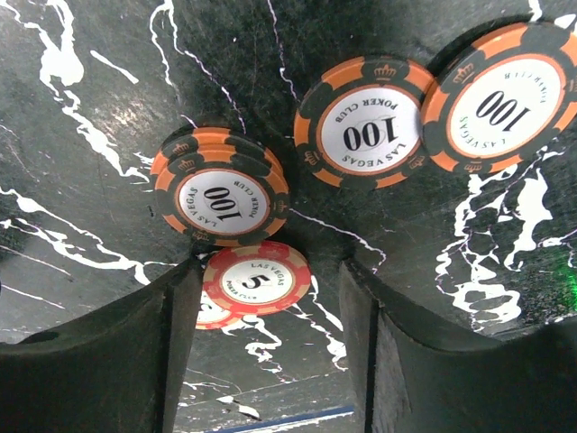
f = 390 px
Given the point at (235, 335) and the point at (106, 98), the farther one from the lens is the point at (235, 335).
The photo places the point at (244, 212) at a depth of 11.9 cm.
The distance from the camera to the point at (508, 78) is 8.9 cm.
